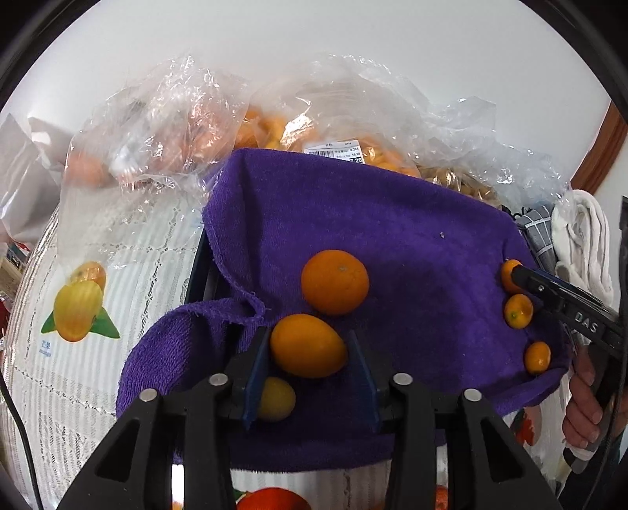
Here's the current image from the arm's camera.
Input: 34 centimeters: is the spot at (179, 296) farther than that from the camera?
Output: nope
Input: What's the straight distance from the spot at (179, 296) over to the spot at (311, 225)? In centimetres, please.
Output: about 11.0 centimeters
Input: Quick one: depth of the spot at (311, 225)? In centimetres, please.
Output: about 18.5 centimeters
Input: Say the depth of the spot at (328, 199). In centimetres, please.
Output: about 19.6 centimeters
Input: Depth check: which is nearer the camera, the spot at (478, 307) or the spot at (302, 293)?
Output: the spot at (302, 293)
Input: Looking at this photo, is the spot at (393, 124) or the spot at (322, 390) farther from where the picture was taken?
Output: the spot at (393, 124)
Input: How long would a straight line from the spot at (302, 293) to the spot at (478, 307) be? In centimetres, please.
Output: about 15.8 centimeters
